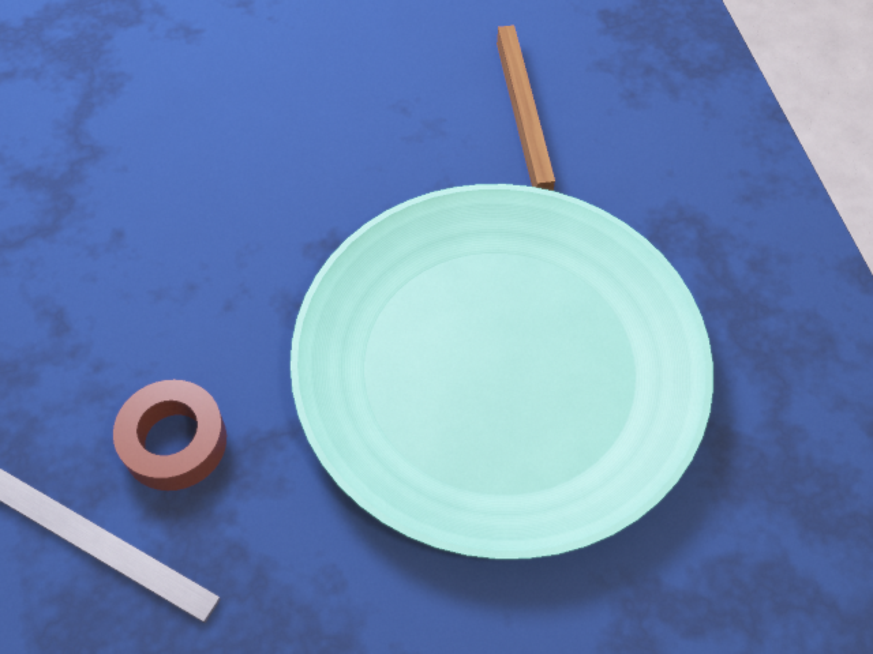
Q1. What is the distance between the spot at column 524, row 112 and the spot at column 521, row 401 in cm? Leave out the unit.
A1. 20

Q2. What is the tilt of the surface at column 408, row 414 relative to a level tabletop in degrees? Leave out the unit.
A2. 0

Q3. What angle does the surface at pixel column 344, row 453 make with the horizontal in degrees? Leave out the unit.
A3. 26

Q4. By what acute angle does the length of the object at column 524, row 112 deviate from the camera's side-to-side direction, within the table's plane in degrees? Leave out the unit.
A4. 81

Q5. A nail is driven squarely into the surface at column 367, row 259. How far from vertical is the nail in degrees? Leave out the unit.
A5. 25

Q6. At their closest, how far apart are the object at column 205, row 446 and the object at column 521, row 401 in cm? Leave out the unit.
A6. 4

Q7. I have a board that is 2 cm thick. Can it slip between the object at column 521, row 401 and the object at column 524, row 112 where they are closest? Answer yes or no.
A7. No

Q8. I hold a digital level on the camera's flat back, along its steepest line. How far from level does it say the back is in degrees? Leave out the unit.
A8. 29

